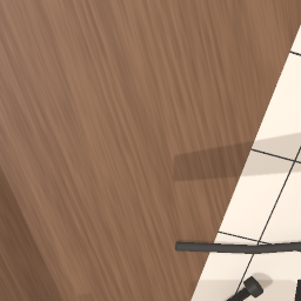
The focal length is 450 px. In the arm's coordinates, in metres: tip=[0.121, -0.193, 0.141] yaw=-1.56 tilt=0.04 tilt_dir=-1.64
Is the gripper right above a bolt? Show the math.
Bolt: pixel (242, 294)
Where the gripper would land: (131, 182)
Offset right in the image ≈ 0.062 m
Offset up in the image ≈ -0.067 m
Image right, in the arm's axes = (cos(yaw), sin(yaw)) = (cos(-1.56), sin(-1.56)) = (0.011, -1.000)
Image up, in the arm's axes = (-sin(yaw), cos(yaw)) = (1.000, 0.011)
Move = offset right * image right + offset up * image up = 0.062 * (0.011, -1.000) + (-0.067) * (1.000, 0.011) = (-0.066, -0.063) m
Goal = tip + move = (0.121, -0.193) + (-0.066, -0.063) = (0.055, -0.256) m
Distance to move = sqrt((-0.066)^2 + (-0.063)^2) = 0.091 m
Lined up (within 0.02 m)? 0.091 >= 0.02, so no
